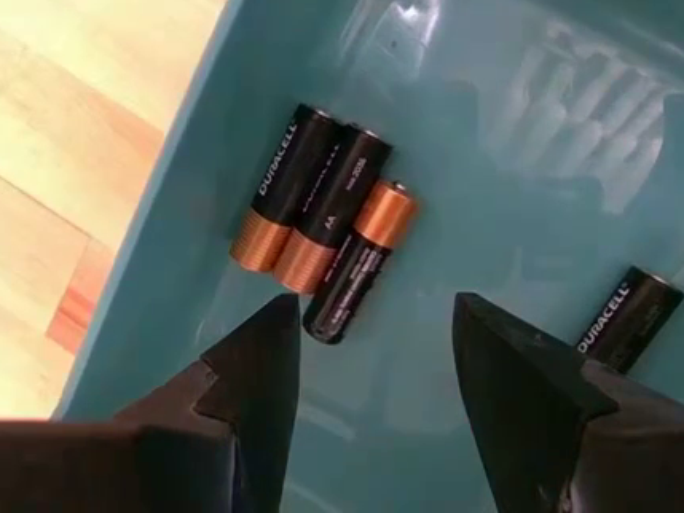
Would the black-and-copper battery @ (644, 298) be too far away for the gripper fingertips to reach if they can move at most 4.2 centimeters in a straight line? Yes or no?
Yes.

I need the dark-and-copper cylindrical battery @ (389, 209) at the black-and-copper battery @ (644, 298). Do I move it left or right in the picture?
Right.

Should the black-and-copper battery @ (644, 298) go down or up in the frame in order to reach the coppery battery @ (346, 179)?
Up.

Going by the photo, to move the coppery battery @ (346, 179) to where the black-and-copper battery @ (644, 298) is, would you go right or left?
Right.

